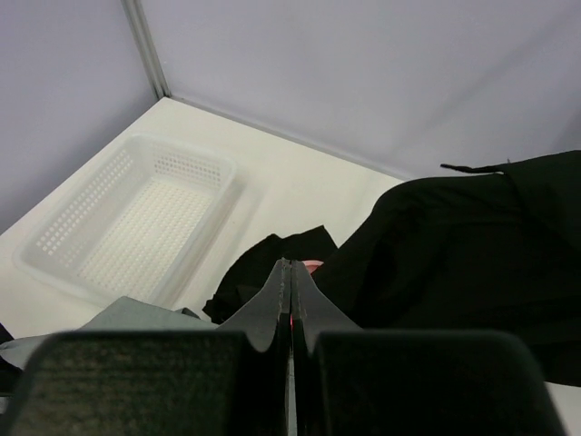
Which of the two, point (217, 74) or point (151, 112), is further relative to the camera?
point (151, 112)

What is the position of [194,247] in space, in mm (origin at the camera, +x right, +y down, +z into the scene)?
(-182, 47, 650)

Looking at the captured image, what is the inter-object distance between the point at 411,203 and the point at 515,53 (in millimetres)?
465

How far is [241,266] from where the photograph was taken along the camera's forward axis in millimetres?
675

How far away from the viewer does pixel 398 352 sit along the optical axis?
0.109ft

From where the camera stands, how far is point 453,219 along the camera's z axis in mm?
243

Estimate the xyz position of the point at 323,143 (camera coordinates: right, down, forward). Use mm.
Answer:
(71, -188, 859)

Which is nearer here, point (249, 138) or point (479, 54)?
point (479, 54)

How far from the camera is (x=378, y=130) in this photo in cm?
76.0

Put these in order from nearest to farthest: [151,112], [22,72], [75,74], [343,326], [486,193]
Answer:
[343,326]
[486,193]
[22,72]
[75,74]
[151,112]

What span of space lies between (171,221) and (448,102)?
0.582m

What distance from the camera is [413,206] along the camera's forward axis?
0.812 feet

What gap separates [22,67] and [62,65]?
0.077 meters

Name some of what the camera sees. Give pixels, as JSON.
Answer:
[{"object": "black shirt", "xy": [455, 253]}, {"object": "pink hanger", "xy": [311, 267]}]

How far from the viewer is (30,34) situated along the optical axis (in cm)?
65.1

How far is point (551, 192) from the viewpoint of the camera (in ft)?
0.664

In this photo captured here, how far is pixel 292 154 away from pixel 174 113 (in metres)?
0.343

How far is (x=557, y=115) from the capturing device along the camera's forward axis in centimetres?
58.1
